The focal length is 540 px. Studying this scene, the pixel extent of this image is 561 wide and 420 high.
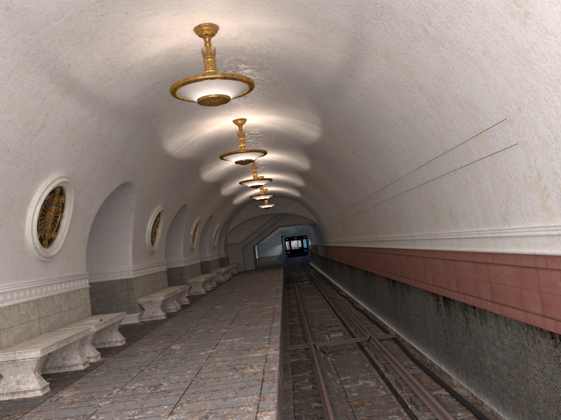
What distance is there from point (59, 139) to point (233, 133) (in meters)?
5.91

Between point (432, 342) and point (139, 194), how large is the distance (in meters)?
6.56

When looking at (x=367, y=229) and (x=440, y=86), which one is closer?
(x=440, y=86)

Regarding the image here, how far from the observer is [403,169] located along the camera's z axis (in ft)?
28.0

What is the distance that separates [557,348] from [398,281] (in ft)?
20.3

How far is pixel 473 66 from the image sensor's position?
469cm

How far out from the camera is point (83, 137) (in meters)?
7.59

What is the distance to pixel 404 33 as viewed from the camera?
5.23 metres

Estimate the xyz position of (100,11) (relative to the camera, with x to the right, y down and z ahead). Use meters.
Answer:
(-1.79, -1.98, 5.43)

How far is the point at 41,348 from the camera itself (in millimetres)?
5936

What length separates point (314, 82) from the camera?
8.16 m

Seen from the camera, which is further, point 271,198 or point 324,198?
point 271,198

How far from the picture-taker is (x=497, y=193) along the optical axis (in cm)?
542

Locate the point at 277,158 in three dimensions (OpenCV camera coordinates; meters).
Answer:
(-0.08, -1.58, 16.53)

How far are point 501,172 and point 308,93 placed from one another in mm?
4341

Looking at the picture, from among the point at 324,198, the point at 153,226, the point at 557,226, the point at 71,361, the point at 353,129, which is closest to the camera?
the point at 557,226

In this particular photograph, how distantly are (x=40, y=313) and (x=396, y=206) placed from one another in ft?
20.4

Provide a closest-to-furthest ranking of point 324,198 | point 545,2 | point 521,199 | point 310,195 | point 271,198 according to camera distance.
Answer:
point 545,2, point 521,199, point 324,198, point 310,195, point 271,198

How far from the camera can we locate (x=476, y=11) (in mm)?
4086

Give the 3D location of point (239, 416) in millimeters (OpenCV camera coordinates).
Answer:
(-329, 1646, 4339)

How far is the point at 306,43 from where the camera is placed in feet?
22.1

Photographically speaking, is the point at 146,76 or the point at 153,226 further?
the point at 153,226

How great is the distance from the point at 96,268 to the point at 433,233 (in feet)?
24.4
